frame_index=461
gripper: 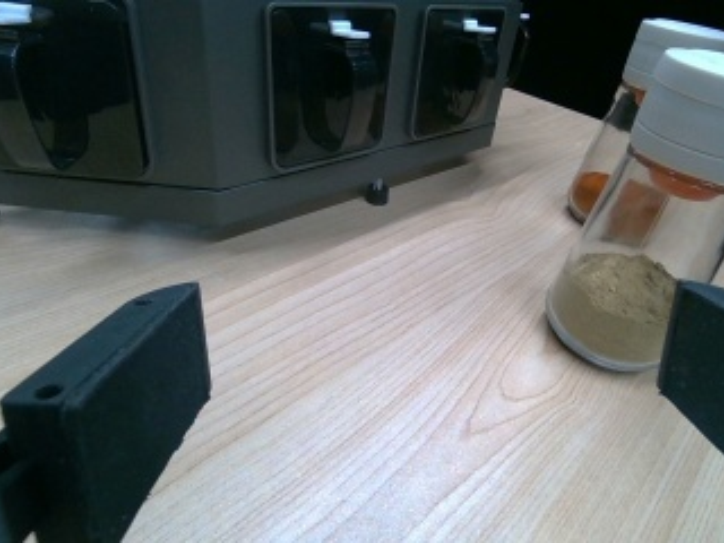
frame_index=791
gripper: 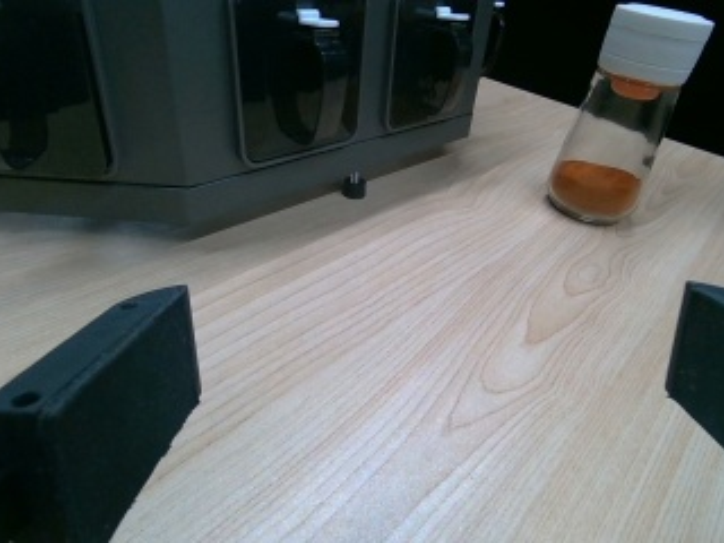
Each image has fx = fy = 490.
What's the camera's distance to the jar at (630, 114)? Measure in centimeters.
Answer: approx. 29.4 cm
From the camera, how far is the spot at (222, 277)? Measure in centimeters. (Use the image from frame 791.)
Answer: approx. 24.9 cm
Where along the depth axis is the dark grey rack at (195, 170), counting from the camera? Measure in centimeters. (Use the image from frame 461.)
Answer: approx. 24.2 cm
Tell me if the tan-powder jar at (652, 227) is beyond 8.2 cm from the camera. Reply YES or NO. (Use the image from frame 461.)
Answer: YES
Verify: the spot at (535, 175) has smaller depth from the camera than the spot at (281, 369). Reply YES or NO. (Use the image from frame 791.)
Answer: NO
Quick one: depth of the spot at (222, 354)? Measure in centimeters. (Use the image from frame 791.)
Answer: approx. 20.6 cm
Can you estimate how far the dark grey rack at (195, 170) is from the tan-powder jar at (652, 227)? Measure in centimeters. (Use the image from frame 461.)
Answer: approx. 20.5 cm
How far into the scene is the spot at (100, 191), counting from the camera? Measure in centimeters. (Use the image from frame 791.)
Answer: approx. 24.3 cm
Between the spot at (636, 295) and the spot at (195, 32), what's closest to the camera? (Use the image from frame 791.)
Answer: the spot at (195, 32)
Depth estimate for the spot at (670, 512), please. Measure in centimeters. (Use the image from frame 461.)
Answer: approx. 17.0 cm
